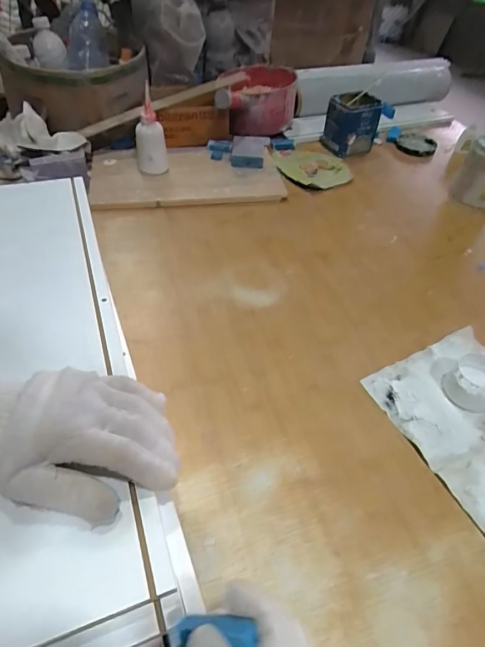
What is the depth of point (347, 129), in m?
0.929
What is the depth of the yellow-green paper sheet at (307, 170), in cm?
92.5
